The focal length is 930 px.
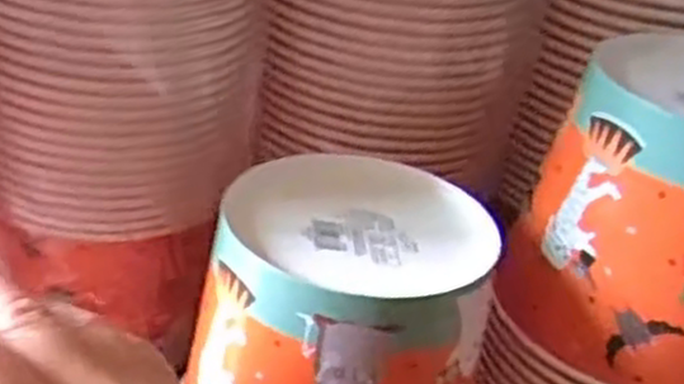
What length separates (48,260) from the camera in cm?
53.0

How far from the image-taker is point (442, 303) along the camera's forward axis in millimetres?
407

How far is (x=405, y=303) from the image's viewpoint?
1.309 ft

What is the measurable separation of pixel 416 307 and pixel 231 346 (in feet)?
0.295

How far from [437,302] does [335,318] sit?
0.045 m

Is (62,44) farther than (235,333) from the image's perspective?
Yes

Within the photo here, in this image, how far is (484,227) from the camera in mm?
458

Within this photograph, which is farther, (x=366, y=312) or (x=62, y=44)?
(x=62, y=44)

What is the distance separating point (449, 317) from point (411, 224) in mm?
67

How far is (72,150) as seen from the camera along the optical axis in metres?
0.505

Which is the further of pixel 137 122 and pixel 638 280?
pixel 137 122

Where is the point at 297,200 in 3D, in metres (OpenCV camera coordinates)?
(-0.023, 0.005, 0.464)

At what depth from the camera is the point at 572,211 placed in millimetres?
463

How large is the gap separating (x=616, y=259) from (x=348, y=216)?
5.00 inches

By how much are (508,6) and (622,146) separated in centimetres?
13.6

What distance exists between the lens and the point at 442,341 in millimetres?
416

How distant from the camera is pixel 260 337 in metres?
0.411

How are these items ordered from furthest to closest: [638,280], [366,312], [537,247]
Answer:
[537,247] > [638,280] > [366,312]

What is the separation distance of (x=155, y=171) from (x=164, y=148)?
0.014 meters

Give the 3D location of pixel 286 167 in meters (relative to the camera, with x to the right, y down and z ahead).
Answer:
(-0.029, -0.012, 0.474)

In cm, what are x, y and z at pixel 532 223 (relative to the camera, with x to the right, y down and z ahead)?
(9.7, 1.8, 49.6)

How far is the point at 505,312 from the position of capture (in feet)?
1.700

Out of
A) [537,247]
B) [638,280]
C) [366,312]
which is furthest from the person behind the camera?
[537,247]
